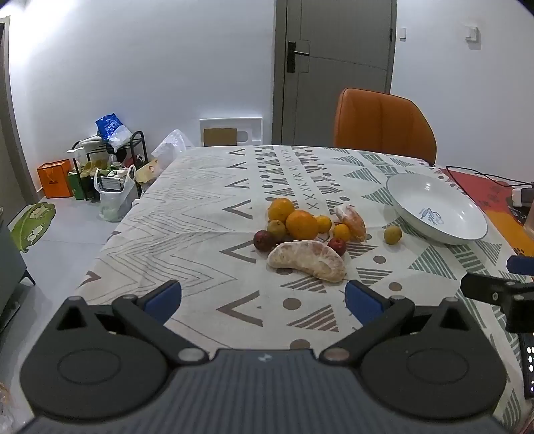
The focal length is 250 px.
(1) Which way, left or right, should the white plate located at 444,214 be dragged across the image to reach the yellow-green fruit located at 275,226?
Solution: Left
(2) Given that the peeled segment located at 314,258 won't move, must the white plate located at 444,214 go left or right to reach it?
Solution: Left
